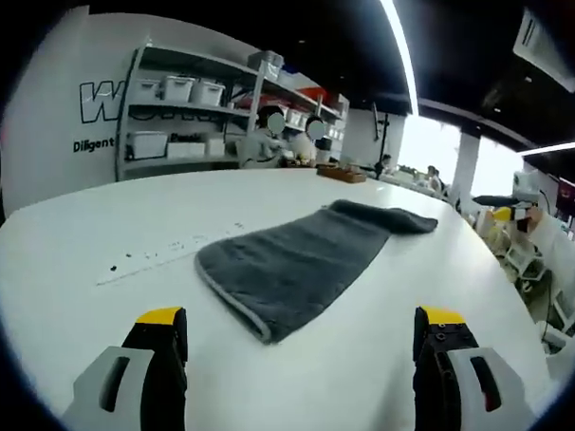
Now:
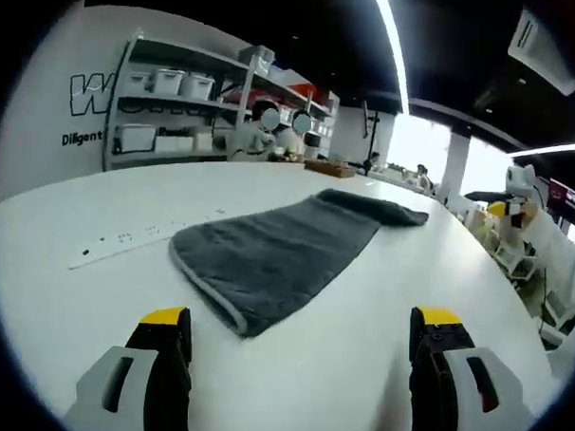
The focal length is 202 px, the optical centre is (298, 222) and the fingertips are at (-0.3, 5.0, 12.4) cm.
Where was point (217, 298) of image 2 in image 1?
[244, 311]
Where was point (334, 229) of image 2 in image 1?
[345, 240]
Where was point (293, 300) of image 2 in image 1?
[308, 310]
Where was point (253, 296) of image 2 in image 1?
[273, 307]
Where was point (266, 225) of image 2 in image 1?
[282, 239]
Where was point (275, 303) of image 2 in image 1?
[293, 313]
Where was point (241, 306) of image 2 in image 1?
[266, 317]
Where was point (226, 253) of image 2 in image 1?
[248, 269]
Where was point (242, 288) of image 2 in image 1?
[262, 300]
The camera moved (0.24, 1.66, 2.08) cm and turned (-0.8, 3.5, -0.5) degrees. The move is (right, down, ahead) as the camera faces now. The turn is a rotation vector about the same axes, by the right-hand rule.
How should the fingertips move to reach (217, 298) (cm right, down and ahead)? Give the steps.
Match in image 1: (244, 311)
Lens distortion: too large to triangulate
Depth ≈ 13.6 cm
Right of the camera ≈ -6.1 cm
Down from the camera ≈ 5.8 cm
From the fingertips = (right, down, depth) − fingertips = (-6.1, 5.8, 13.6) − (-0.3, 5.0, 12.4) = (-5.8, 0.8, 1.2) cm
Between the fingers? no
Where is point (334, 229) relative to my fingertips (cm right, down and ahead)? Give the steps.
Match in image 1: (345, 240)
Lens distortion: small
Corrected for the turn = (345, 240) rotated by (0.8, -3.5, 0.5) degrees = (332, 237)
Parallax in y = 237 − 229 = 8 px, too small to triangulate
Depth ≈ 32.4 cm
Right of the camera = (x − centre x) × depth ÷ focal length = (334 − 298) × 32.4 ÷ 202 = 5.8 cm
Down from the camera = (y − centre y) × depth ÷ focal length = (229 − 222) × 32.4 ÷ 202 = 1.1 cm
From the fingertips = (right, down, depth) − fingertips = (5.8, 1.1, 32.4) − (-0.3, 5.0, 12.4) = (6.1, -3.9, 20.0) cm
Between the fingers? no
